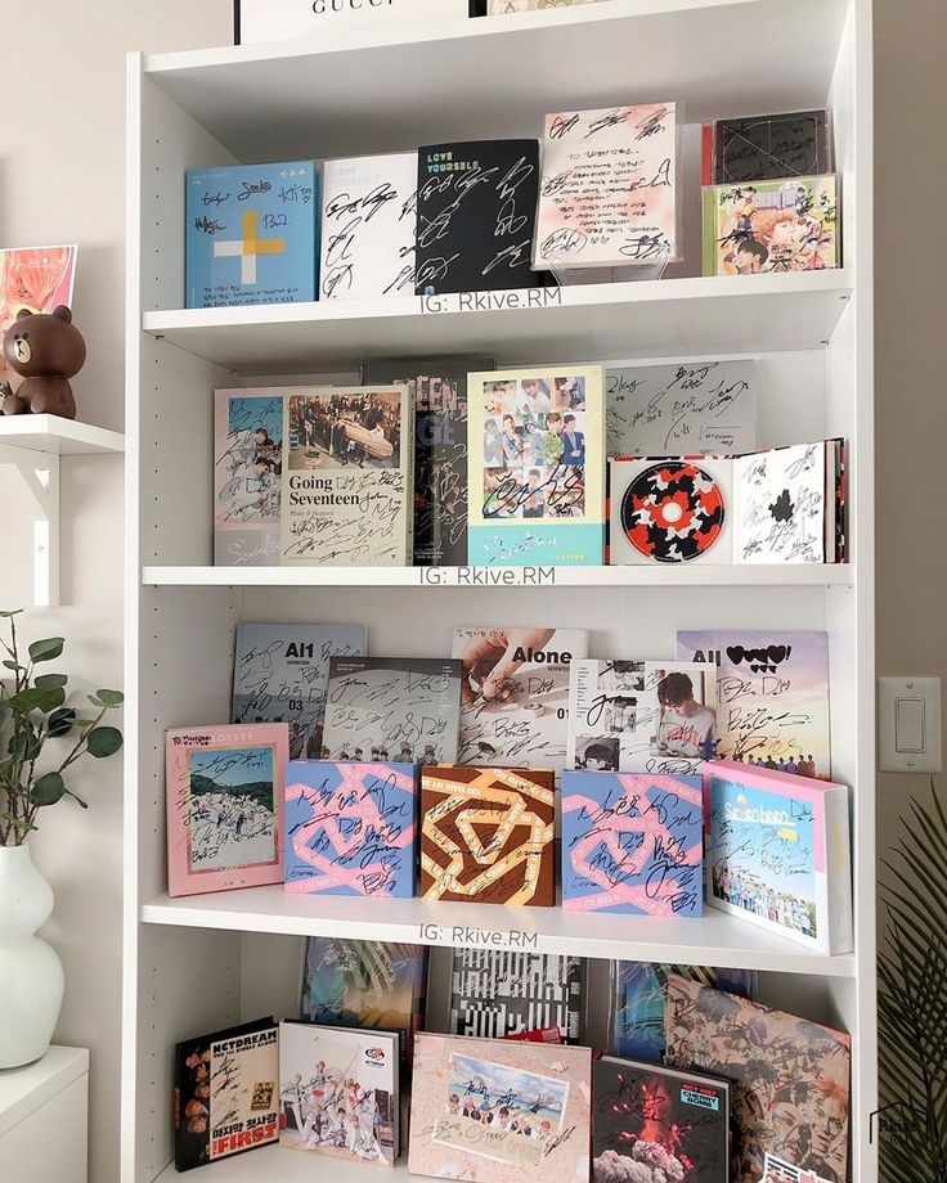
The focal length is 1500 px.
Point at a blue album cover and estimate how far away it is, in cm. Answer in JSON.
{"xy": [252, 234], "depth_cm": 173.9}
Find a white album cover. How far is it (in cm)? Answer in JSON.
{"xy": [368, 226], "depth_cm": 170.6}
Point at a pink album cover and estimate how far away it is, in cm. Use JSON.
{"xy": [225, 806], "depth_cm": 174.2}
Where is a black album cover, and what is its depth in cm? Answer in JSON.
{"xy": [436, 450], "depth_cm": 176.5}
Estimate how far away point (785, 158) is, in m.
1.647
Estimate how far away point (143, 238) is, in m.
1.680
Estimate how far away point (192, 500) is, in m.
1.793
